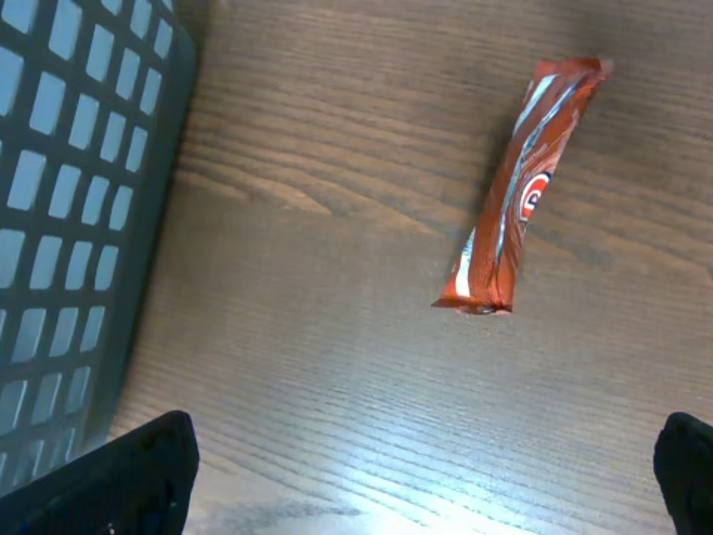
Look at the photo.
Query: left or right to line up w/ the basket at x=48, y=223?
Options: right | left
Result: left
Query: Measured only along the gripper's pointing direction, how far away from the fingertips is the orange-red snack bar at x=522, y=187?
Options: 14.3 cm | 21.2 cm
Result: 21.2 cm
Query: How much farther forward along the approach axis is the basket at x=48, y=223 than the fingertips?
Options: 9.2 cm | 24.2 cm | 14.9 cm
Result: 14.9 cm
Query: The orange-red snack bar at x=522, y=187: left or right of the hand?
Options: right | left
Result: right
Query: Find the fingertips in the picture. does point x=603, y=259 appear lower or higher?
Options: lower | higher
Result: higher
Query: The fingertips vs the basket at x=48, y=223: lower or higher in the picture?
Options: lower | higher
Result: lower
